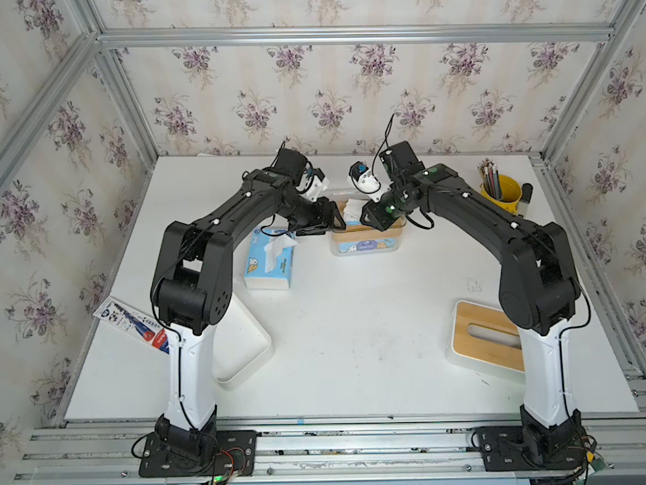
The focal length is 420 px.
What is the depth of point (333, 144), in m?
1.25
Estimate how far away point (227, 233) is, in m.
0.57
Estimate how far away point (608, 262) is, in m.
1.04
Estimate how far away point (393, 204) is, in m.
0.82
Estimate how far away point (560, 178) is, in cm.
123.7
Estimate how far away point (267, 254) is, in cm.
93.7
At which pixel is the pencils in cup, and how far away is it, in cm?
(488, 172), 97.0 cm
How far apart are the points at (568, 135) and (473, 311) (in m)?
0.65
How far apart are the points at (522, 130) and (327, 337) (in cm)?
82.5
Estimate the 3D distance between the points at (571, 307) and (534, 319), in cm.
6.7
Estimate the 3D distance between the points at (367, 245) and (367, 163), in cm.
22.4
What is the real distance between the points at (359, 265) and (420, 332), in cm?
20.0
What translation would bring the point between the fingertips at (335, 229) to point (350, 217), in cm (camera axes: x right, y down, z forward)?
3.5, -2.5, 3.8
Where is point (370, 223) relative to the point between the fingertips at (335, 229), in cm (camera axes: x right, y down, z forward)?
7.7, -1.7, -4.1
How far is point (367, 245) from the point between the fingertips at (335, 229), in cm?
9.1
